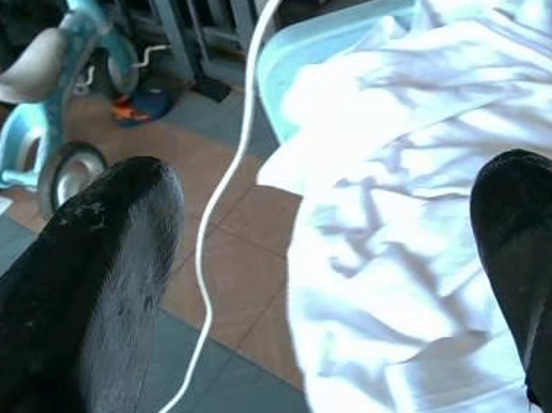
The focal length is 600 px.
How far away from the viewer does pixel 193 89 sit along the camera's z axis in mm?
1402

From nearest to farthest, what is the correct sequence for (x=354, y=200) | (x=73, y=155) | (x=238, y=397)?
(x=354, y=200) < (x=238, y=397) < (x=73, y=155)

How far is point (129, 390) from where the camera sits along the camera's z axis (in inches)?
3.16

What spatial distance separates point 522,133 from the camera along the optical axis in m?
0.304

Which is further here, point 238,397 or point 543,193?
point 238,397

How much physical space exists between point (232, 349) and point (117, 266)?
0.941m

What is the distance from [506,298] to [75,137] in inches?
54.44

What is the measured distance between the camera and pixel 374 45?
1.270 feet

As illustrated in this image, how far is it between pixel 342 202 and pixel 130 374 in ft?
0.789

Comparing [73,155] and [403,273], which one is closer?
[403,273]

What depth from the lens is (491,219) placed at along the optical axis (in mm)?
96

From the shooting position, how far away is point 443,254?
25.6 centimetres

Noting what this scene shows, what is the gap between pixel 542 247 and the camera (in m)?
0.077

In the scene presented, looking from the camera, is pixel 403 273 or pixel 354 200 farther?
pixel 354 200

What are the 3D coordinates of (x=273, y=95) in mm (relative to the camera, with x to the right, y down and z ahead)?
(-1, -80, 423)

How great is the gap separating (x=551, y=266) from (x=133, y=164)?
6.1 cm

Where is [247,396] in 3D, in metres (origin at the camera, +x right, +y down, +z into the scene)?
(-0.041, 0.287, 0.940)

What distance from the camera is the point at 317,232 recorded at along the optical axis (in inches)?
12.02

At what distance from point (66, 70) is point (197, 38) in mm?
304

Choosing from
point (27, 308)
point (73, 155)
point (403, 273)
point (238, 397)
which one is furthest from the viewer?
point (73, 155)

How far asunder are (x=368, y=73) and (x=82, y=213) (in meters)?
0.310

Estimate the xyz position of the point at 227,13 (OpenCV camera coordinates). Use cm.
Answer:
(-10.5, -42.4, 128.3)

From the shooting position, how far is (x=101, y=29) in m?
1.284
